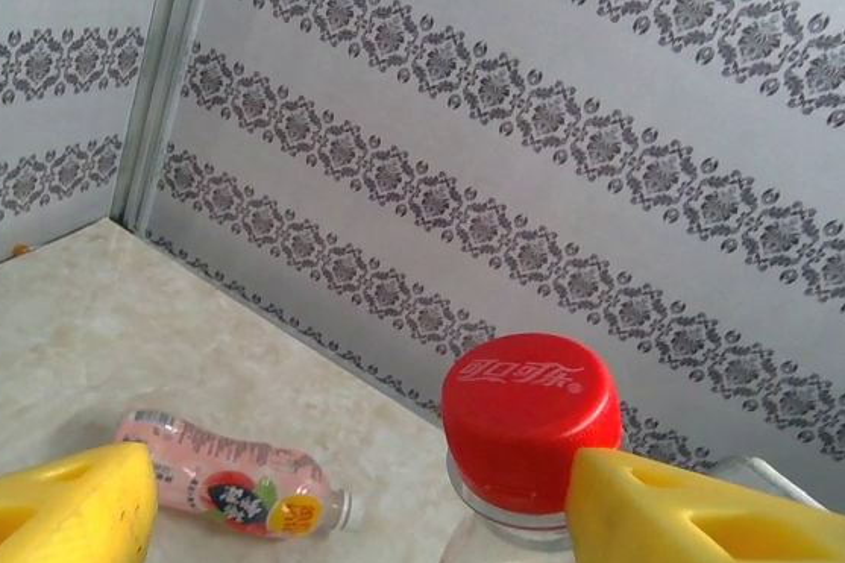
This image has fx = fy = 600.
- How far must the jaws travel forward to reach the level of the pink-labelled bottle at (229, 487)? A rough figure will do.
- 26 centimeters
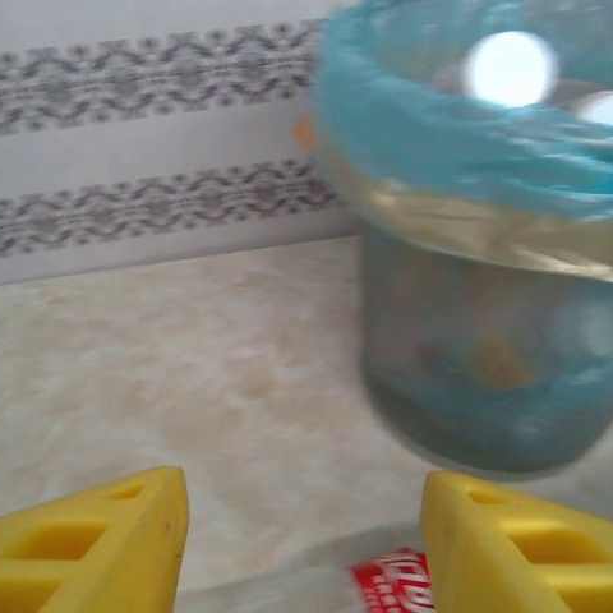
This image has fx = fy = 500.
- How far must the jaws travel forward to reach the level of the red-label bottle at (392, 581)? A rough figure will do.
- 11 centimeters
